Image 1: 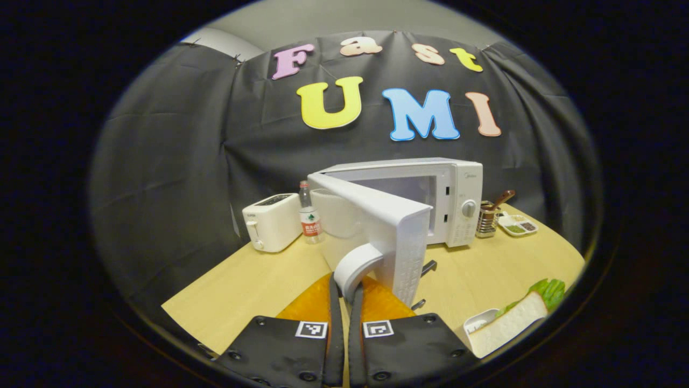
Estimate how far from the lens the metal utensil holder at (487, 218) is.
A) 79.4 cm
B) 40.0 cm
B)
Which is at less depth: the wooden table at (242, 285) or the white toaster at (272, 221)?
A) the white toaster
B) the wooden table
B)
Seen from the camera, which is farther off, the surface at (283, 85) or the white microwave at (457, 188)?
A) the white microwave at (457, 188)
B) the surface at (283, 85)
B)
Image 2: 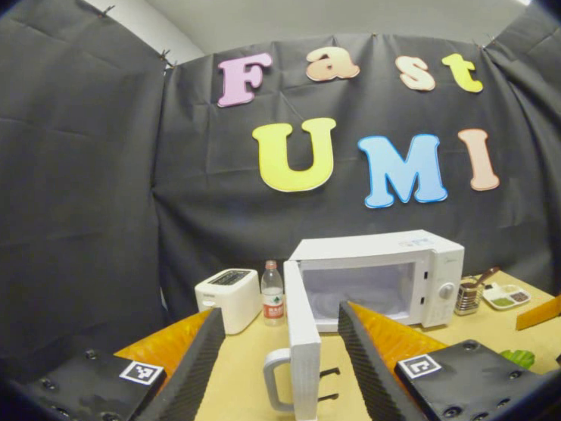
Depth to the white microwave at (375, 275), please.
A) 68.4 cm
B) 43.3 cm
A)
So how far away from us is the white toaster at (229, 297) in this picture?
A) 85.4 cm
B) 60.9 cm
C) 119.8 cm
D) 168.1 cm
B)
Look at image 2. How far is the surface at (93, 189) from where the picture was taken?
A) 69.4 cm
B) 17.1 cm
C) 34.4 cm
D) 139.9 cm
A)
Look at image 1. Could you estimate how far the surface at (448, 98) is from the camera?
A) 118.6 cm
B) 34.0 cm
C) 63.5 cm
C)
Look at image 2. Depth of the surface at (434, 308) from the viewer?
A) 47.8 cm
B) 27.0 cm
A)
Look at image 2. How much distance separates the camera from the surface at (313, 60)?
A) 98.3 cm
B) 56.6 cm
A)
